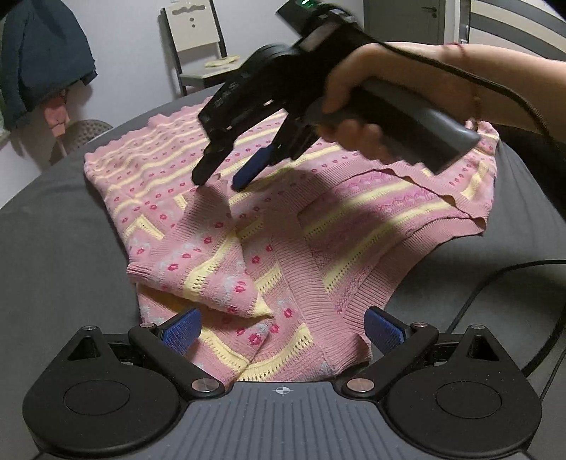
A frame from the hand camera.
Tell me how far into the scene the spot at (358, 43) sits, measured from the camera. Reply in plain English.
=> 141 mm.
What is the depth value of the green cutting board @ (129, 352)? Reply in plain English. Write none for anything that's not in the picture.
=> none
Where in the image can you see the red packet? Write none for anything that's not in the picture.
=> none
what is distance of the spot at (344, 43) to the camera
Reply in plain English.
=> Approximately 144 mm.
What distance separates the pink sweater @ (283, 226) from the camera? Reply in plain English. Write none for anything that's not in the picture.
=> 231 mm or so.
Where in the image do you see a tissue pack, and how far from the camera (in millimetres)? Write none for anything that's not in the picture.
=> none
